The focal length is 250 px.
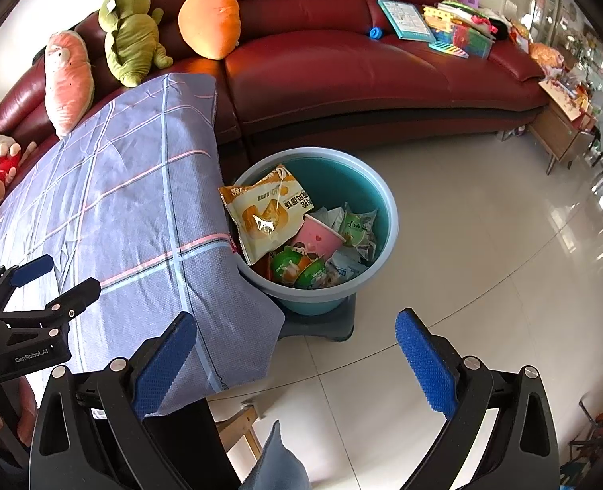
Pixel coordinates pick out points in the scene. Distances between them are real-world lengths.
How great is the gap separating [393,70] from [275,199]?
1.981ft

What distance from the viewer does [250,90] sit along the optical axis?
1.718 ft

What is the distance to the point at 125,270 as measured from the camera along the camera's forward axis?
217 millimetres

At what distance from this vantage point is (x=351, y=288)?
0.859ft

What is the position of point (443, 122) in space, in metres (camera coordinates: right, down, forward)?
(0.555, -0.472, 0.751)

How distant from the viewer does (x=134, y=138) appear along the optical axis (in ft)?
1.076

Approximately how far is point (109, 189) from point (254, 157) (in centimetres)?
48.0

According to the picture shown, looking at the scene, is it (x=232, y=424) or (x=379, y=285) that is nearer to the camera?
(x=232, y=424)

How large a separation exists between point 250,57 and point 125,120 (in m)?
0.460

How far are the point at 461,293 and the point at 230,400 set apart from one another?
0.776m

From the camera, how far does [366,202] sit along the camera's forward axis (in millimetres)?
367

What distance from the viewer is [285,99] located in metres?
0.539

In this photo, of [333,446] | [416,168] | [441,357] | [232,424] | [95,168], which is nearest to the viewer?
[441,357]

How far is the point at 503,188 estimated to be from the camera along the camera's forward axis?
0.857 m

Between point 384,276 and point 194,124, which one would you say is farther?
point 384,276

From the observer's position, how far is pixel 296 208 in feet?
1.104

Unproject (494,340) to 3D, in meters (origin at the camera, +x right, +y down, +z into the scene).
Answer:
(0.637, 0.313, 0.576)

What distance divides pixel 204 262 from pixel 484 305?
836 mm

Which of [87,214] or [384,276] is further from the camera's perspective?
[384,276]

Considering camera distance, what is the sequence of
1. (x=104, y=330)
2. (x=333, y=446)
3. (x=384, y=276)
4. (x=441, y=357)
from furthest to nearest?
(x=384, y=276) > (x=333, y=446) > (x=104, y=330) > (x=441, y=357)

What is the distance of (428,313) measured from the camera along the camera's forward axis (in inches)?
25.50

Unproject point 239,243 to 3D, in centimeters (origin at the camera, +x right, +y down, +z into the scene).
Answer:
(-8.1, -0.2, 31.2)

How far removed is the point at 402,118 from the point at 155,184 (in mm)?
759
